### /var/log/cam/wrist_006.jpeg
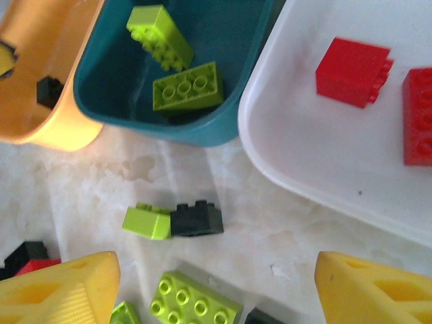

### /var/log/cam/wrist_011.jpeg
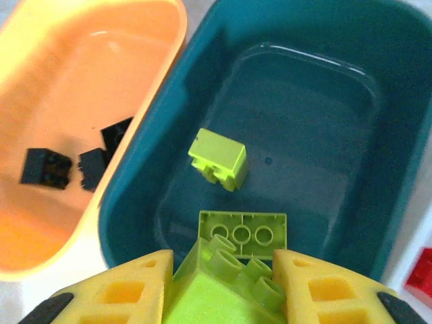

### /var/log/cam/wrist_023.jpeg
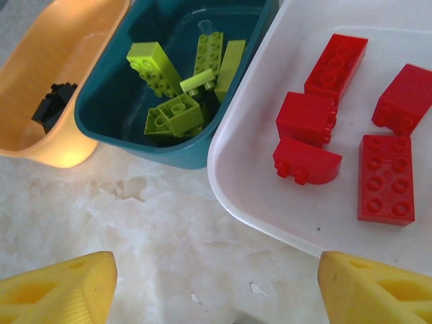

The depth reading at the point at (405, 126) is 7.9 inches.
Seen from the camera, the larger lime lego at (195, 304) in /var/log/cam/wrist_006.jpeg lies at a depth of 7.3 inches.
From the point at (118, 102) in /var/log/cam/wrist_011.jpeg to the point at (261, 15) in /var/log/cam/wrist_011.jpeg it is 6.1 inches.
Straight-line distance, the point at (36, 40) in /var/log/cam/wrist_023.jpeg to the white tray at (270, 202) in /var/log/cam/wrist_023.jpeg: 15.2 inches.
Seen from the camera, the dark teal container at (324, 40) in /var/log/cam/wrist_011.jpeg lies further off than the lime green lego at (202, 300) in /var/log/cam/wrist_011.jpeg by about 6.3 inches.
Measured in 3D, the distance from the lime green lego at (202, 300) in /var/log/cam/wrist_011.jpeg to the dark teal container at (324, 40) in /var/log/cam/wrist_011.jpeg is 9.1 inches.
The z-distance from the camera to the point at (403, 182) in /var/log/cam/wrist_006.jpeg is 7.0 inches.
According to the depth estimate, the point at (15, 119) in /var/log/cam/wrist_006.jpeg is 13.1 inches from the camera.
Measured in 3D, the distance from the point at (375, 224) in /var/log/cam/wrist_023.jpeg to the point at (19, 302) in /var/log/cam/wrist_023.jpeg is 8.3 inches.
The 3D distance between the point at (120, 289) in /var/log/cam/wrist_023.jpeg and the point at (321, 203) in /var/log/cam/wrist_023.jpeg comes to 7.6 inches.
